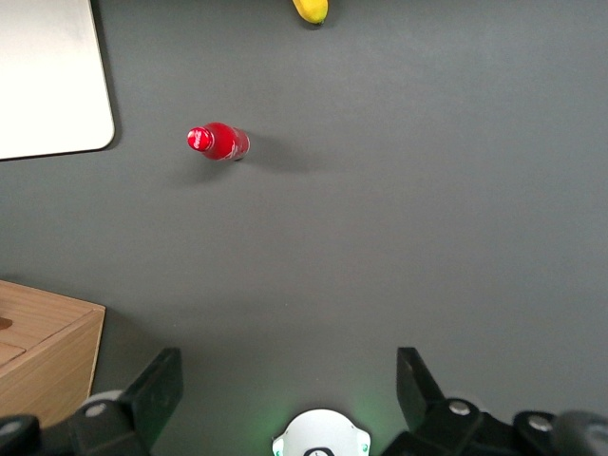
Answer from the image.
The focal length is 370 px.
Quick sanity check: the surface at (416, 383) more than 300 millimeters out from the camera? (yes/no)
No
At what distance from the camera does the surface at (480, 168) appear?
622 millimeters or so.
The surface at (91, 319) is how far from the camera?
The camera is 633 millimeters from the surface at (91, 319).
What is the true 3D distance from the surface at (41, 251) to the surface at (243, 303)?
Around 374 millimeters.
